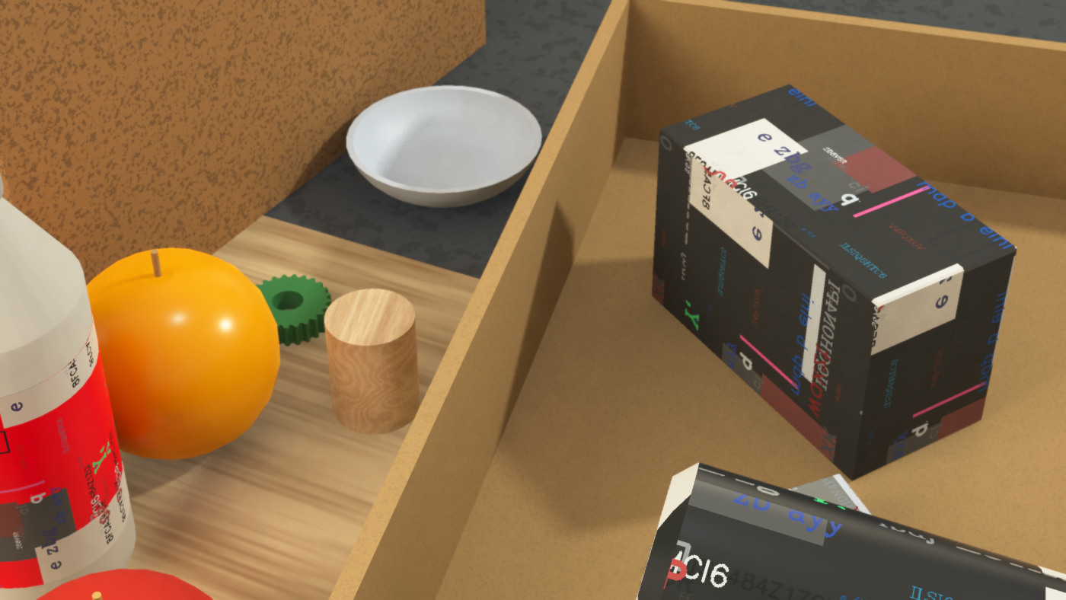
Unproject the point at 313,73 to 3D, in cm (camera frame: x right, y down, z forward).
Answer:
(-9.4, -9.7, 75.8)

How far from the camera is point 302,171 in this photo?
777 mm

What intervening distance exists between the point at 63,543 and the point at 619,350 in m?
0.226

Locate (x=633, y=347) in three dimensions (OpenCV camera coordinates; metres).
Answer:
(0.039, 0.019, 0.687)

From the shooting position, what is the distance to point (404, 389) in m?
0.646

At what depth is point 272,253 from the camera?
74.0 centimetres

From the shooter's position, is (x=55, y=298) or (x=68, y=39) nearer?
(x=55, y=298)

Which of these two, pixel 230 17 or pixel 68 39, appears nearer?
pixel 68 39

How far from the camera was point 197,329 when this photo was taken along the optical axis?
60.1cm

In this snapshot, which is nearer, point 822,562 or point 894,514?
point 822,562

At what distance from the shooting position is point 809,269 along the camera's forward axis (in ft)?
1.988

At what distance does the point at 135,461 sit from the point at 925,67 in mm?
362

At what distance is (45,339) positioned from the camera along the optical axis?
524 mm

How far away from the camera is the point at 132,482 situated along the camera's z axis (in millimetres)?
633

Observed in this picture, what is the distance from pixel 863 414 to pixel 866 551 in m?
0.141

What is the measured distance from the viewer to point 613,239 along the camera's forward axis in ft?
2.436

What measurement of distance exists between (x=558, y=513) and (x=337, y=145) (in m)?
0.248
